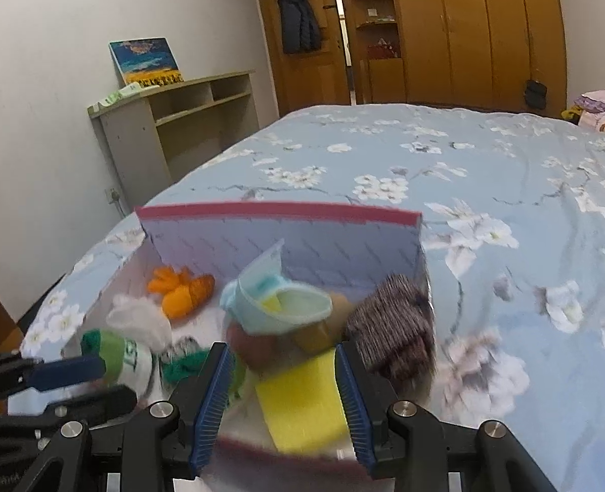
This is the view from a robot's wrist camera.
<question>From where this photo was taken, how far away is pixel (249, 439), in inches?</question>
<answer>The distance between the lens and pixel (249, 439) is 6.9 inches.</answer>
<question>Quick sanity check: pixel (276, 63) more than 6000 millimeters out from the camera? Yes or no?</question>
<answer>no</answer>
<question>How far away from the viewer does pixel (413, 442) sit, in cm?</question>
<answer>Pixel (413, 442) has a depth from the camera of 6.2 centimeters.</answer>
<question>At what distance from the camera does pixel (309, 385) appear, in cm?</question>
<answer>Pixel (309, 385) is at a depth of 18.7 centimeters.</answer>
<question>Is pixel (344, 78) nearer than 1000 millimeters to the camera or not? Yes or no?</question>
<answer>no</answer>
